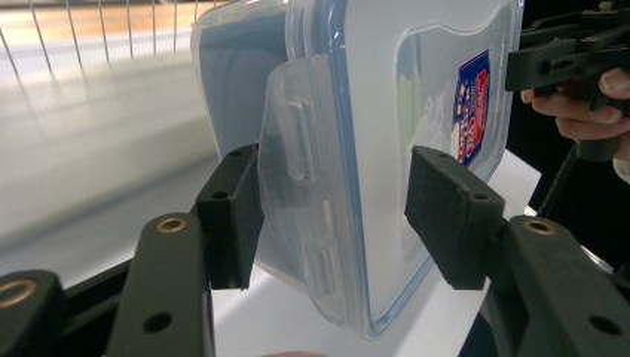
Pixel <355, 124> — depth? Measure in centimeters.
Around 9.7 centimeters.

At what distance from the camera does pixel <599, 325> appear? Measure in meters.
0.048 meters.

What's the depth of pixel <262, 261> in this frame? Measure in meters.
Approximately 0.153 meters.

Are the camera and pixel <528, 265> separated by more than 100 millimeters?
No.

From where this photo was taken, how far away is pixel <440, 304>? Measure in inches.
It's about 11.6 inches away.

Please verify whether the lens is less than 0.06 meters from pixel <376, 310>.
No.

